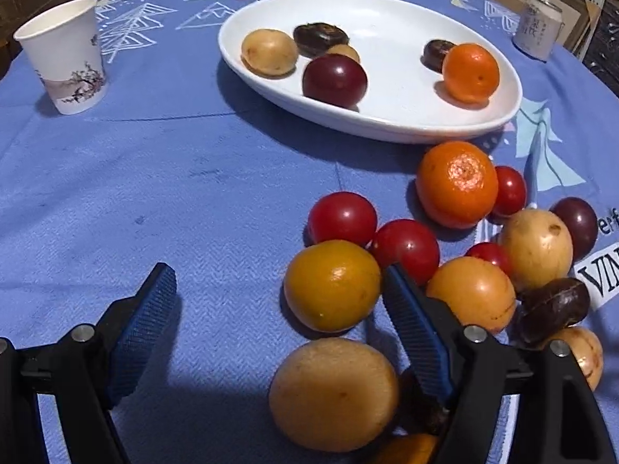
Would a ruler show the yellow-orange fruit at pixel (331, 285) as wider than 6 centimeters? Write 1 for yes and 0 for no. 0
Need depth of the pale fruit at pixel (333, 394) from the camera. Report lengths in cm. approx. 8.5 centimeters
Who is nearer to the camera, the yellow-orange fruit at pixel (331, 285) or the paper cup at pixel (62, 56)? the yellow-orange fruit
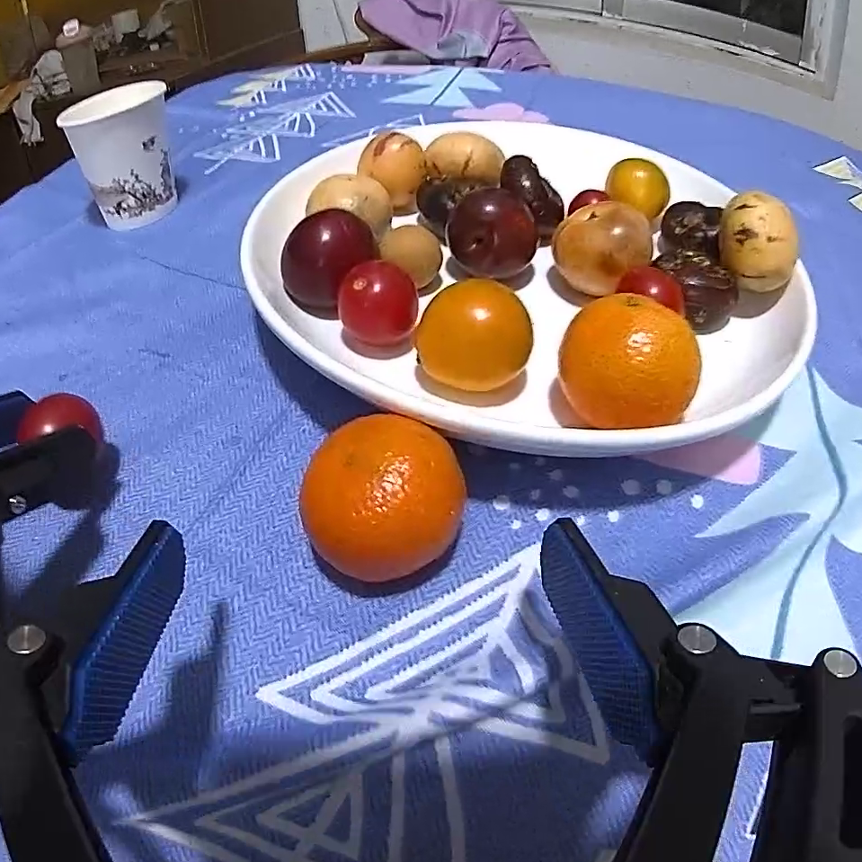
Would a ruler show the loose orange at pixel (382, 497) as wider than 10 centimeters? Write 1 for yes and 0 for no. 0
Need depth of the loose orange at pixel (382, 497) from the camera. Report lengths in cm. approx. 13.1 centimeters
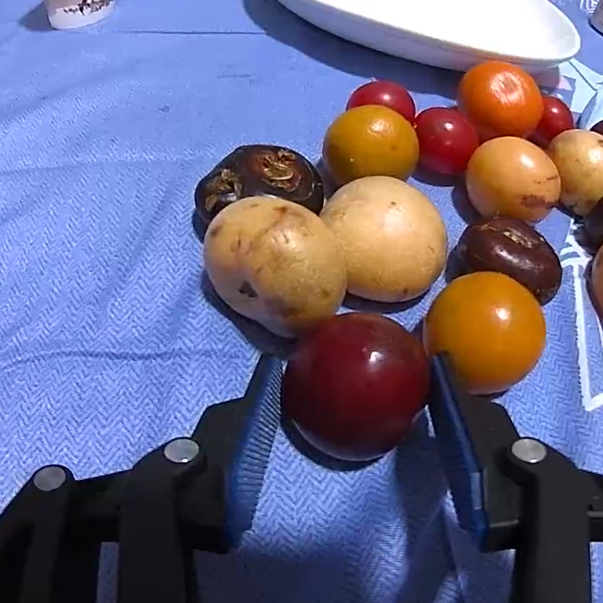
Would a ruler show the dark red plum at pixel (356, 386) as wider than 2.1 centimeters? Write 1 for yes and 0 for no. 1
Need depth of the dark red plum at pixel (356, 386) from the camera. Report lengths in cm. approx. 10.0 centimeters
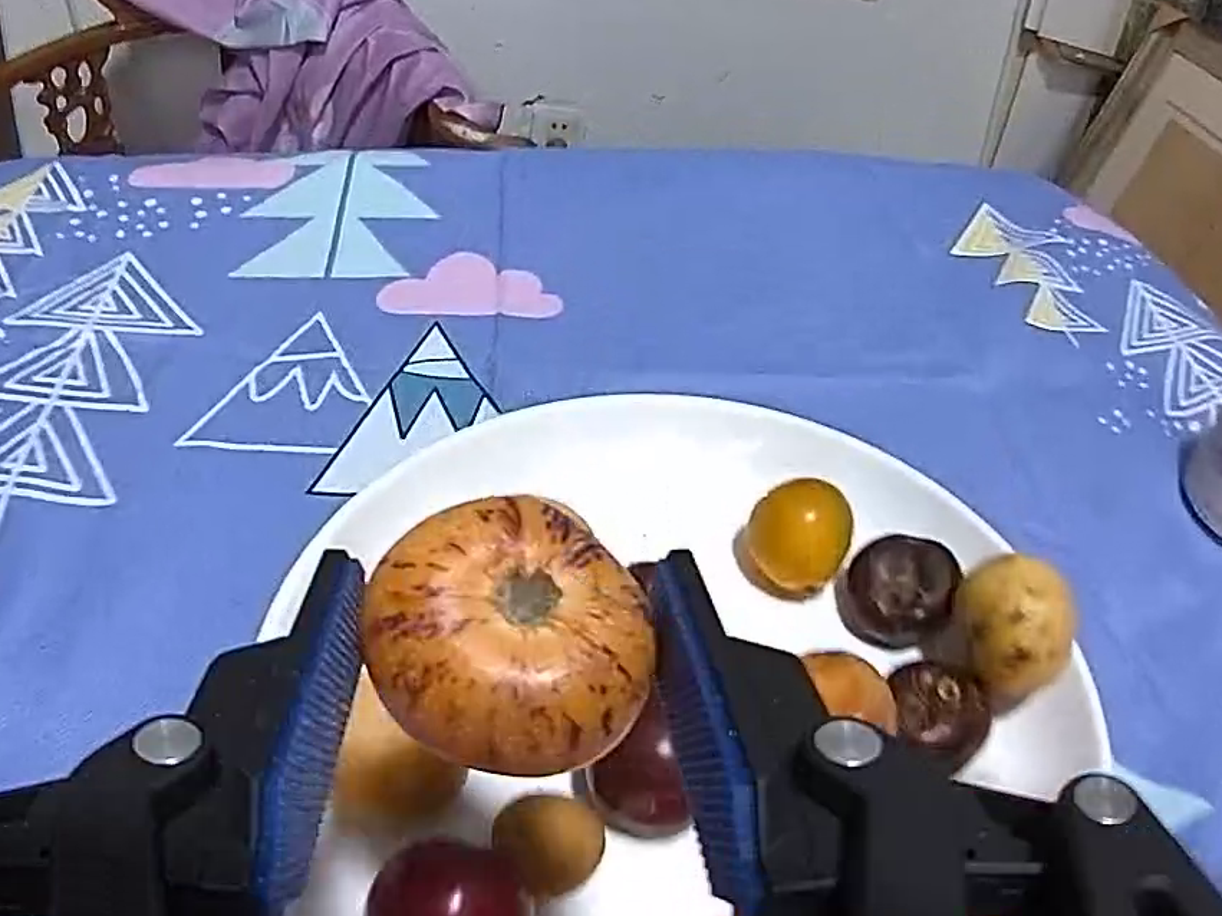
Would a ruler show the streaked orange-red apple at pixel (509, 635) as wider than 8.3 centimeters? Write 1 for yes and 0 for no. 0
Need depth of the streaked orange-red apple at pixel (509, 635) from the camera. Report lengths in cm. approx. 10.4 centimeters
